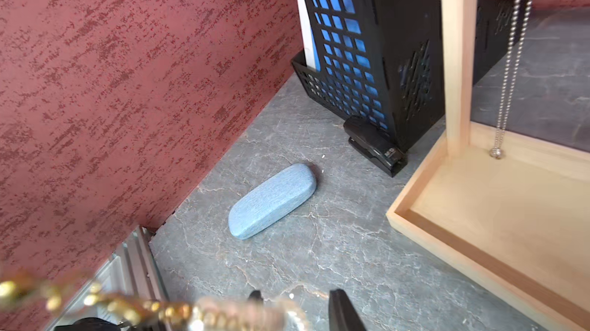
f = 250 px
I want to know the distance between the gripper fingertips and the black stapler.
0.290 m
